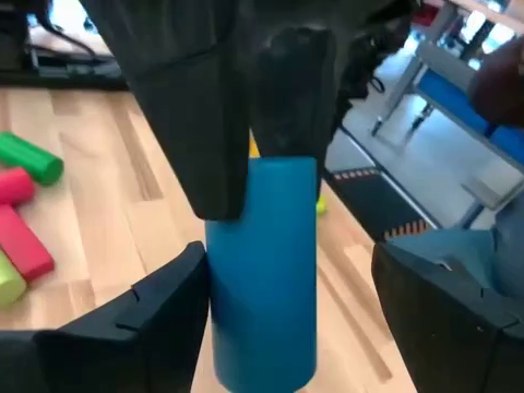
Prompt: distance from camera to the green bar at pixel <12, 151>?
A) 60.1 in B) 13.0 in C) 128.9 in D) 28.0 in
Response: B)

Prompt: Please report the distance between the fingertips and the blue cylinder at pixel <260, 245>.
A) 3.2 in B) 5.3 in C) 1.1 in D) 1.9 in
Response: C)

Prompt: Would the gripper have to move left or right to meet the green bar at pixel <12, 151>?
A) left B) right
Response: A)

